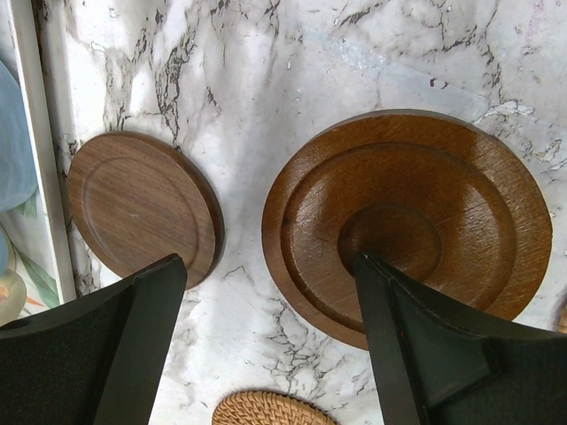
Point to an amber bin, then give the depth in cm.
No amber bin visible
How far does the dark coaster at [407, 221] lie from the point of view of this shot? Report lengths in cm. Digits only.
13.6
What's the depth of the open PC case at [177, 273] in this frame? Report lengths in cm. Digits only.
Not visible
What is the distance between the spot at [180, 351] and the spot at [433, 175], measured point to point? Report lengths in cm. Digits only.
18.8
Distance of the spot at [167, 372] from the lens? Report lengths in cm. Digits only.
23.8
